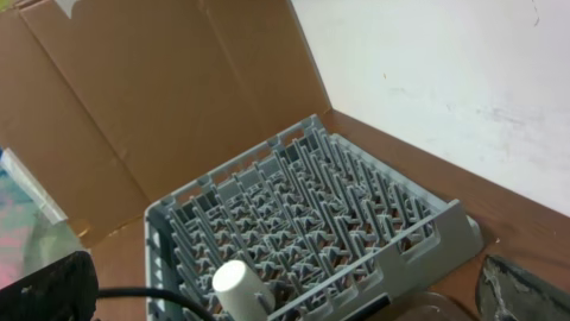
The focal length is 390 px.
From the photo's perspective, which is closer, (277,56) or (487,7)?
(487,7)

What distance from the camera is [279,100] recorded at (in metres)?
1.104

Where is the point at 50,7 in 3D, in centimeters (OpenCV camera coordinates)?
(-53.5, -34.8, 85.5)

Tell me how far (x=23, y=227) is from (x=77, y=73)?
1.411 ft

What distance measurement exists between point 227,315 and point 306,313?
0.169m

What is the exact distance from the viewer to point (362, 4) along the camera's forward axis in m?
0.751

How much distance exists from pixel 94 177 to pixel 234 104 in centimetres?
41.7

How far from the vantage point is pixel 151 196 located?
1.075 meters

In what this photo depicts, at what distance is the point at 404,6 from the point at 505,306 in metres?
0.653

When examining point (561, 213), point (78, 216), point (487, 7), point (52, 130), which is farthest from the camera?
point (78, 216)

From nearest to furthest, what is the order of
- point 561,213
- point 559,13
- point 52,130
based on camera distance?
point 559,13 → point 561,213 → point 52,130

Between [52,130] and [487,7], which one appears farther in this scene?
[52,130]

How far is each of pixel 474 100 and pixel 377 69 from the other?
0.870 feet

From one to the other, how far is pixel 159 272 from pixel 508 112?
63.3cm

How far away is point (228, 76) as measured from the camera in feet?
3.385

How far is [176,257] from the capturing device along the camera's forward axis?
2.624 feet

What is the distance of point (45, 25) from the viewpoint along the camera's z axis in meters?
0.862

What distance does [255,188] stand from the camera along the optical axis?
3.020ft

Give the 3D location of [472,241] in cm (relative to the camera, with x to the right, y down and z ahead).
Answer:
(26.9, 11.6, 55.8)

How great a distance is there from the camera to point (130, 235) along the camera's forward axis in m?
1.031

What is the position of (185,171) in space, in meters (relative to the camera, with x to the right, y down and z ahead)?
(-0.278, 0.031, 1.082)

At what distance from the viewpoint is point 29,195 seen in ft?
3.180

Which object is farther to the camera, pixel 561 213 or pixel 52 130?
pixel 52 130
